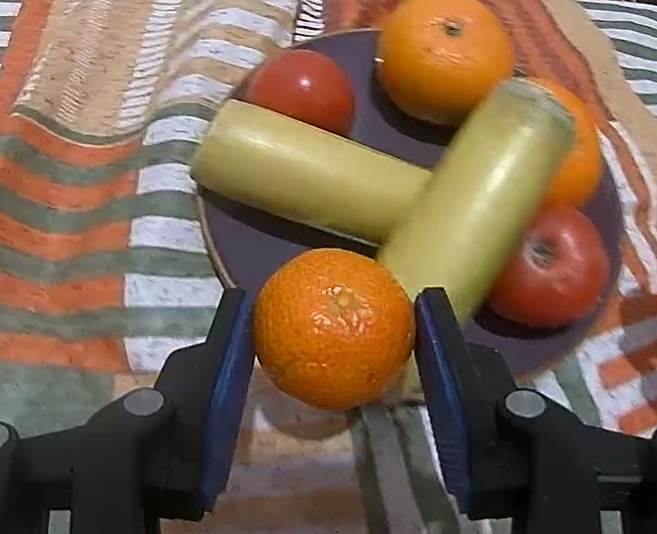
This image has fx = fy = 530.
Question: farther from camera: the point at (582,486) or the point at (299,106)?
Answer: the point at (299,106)

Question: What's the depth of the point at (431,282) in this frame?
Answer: 15.8 cm

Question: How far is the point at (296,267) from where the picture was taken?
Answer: 11.4 cm

